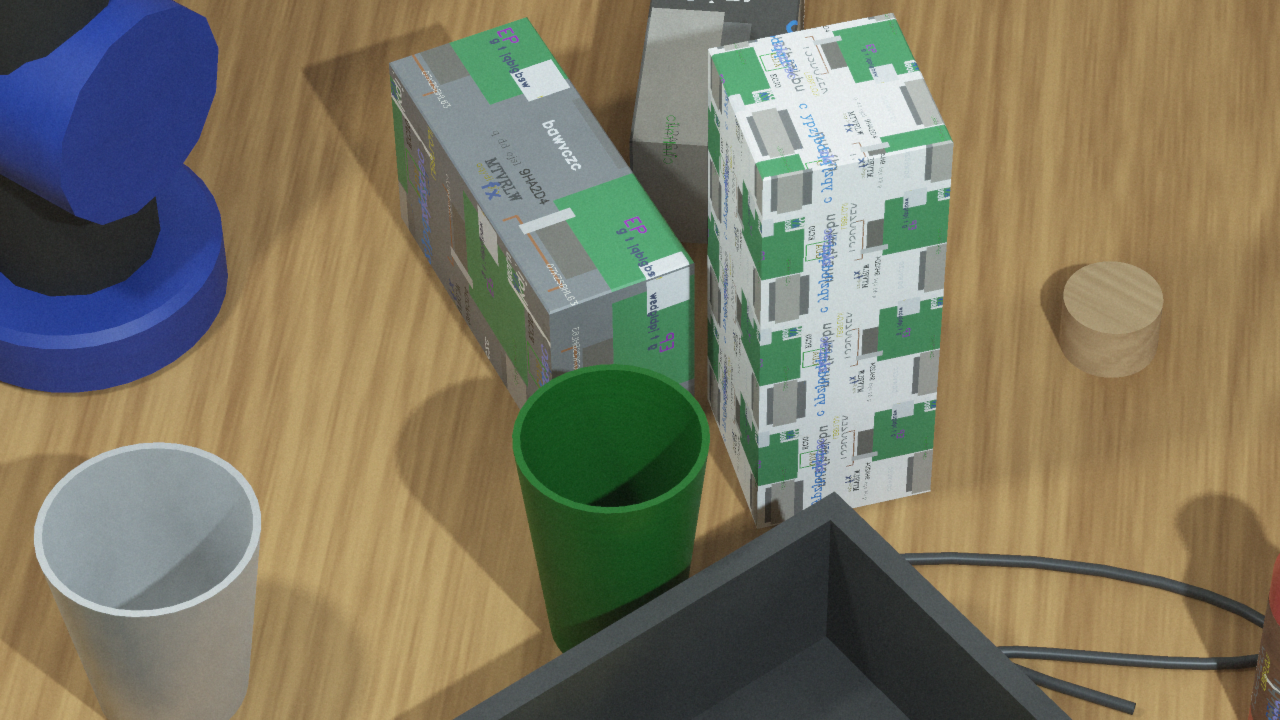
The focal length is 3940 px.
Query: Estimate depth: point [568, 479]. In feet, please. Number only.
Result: 5.1
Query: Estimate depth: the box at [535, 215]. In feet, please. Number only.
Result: 5.2
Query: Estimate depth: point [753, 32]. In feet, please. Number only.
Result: 5.6
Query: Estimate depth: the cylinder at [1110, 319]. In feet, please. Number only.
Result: 5.4
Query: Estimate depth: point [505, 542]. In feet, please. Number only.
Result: 5.3
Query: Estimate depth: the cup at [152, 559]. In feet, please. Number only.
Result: 5.1
